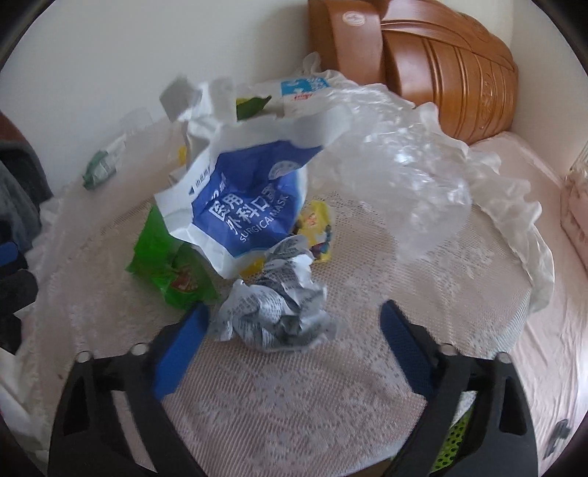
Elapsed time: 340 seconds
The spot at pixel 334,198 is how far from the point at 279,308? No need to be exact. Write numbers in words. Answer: one hundred eighteen millimetres
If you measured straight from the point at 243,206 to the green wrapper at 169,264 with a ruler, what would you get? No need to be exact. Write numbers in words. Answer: fifty-seven millimetres
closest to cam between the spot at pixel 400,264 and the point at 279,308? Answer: the point at 279,308
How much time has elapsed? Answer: 340 seconds
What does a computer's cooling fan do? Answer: It moves air to carry heat away from the computer's parts.
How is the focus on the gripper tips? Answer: Soft and blurry
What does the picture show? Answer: A robot gripper reaches toward a pile of crumpled wrappers and clear plastic on a pale patterned surface, with a brown padded chair behind.
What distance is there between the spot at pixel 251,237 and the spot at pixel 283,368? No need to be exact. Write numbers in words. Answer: eighty-two millimetres
